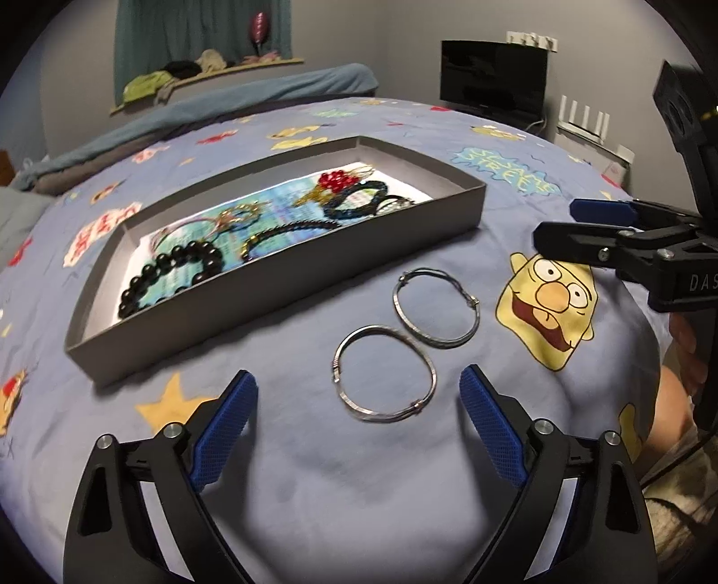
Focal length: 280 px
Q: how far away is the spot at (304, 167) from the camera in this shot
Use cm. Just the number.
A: 28.1
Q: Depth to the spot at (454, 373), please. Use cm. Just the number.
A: 12.5
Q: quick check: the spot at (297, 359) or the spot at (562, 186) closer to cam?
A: spot at (297, 359)
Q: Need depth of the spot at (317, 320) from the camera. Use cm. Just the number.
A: 14.0
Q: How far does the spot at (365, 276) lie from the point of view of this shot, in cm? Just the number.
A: 15.8
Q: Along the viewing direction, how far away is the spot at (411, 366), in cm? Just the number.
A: 12.7
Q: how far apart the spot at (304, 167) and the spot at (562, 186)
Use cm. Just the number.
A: 36.9
